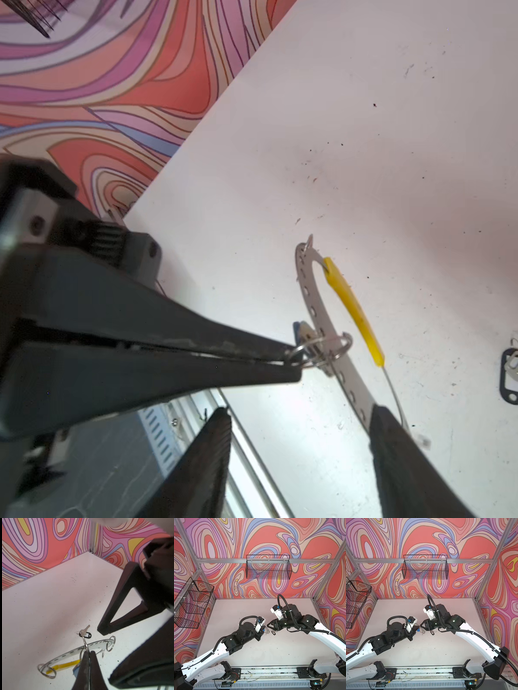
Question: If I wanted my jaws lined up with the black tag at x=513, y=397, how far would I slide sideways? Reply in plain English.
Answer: 0.213 metres to the right to line up with the black tag at x=513, y=397.

